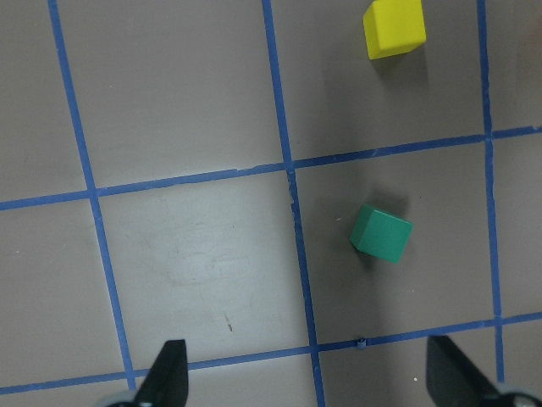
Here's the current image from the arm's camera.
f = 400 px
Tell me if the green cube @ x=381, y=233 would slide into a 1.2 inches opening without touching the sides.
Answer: Nope.
